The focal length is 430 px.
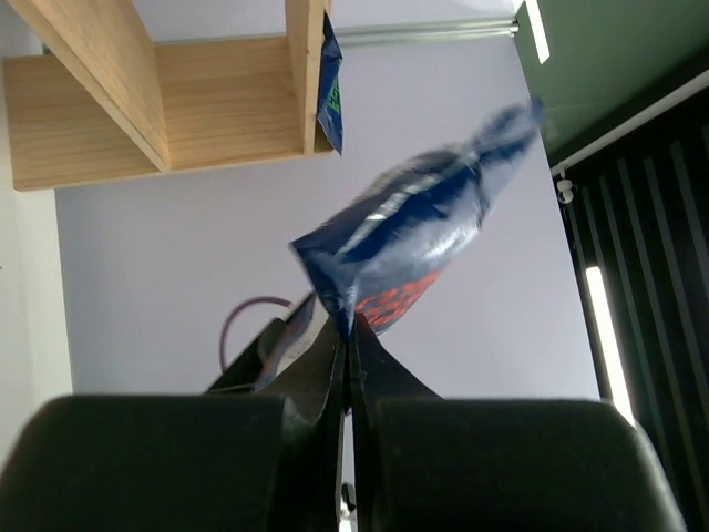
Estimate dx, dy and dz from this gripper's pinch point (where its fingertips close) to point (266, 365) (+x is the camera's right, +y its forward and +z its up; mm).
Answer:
(-57, 136, -44)

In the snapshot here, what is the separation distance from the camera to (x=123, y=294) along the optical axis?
2.534ft

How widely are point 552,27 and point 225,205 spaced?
1135 millimetres

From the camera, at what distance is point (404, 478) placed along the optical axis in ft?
0.10

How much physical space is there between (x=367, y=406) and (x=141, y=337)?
800 millimetres

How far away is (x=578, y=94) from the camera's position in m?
1.66

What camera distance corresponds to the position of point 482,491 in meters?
0.03

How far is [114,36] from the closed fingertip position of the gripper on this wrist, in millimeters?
500

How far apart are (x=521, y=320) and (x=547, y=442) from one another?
0.86 m

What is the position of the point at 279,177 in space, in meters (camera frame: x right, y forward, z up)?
(-0.148, 0.837, 0.178)

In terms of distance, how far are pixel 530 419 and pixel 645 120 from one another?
7.483ft

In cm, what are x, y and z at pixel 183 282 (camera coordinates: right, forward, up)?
(-31.6, 78.9, -2.2)

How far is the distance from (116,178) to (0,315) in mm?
232

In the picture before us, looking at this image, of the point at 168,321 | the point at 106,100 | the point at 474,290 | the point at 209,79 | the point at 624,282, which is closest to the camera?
the point at 106,100

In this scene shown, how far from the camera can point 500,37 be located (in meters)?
0.94

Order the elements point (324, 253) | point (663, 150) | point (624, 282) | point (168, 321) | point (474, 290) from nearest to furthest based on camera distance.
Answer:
point (324, 253), point (168, 321), point (474, 290), point (663, 150), point (624, 282)

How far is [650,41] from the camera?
1.41 m

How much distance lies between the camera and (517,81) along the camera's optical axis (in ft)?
3.05

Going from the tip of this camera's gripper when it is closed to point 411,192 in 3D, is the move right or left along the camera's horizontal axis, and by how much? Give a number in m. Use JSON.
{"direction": "right", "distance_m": 0.020}

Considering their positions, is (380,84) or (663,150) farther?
(663,150)

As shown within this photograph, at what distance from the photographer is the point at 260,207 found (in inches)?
32.45

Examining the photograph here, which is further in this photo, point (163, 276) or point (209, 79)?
point (163, 276)

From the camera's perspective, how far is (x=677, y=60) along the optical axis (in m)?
1.53

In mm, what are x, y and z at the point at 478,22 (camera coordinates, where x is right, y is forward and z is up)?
(261, 917, 530)

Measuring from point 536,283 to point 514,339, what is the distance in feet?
0.40

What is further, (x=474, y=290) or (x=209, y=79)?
(x=474, y=290)

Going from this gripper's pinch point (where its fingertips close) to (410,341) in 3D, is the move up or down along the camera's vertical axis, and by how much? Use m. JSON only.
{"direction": "down", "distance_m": 0.115}
